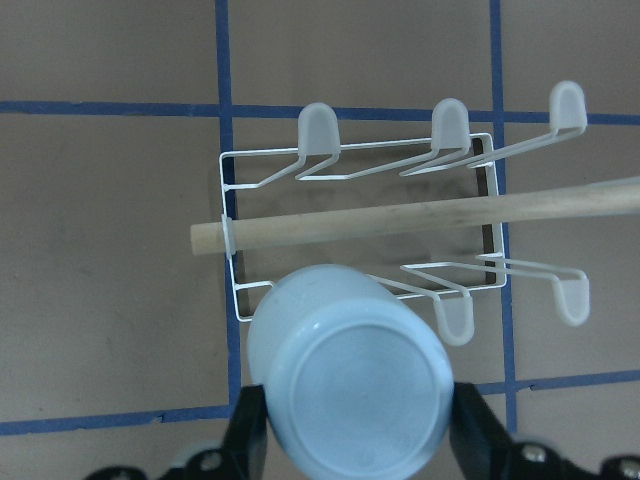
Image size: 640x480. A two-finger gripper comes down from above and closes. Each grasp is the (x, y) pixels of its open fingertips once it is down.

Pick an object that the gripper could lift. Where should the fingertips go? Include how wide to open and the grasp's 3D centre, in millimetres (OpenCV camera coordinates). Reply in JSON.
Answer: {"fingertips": [[477, 126], [505, 184]], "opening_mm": 56, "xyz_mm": [148, -74, 406]}

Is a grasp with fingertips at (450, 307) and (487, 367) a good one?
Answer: No

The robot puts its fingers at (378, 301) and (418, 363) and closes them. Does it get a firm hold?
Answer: No

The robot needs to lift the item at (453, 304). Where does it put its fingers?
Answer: [[391, 321], [475, 300]]

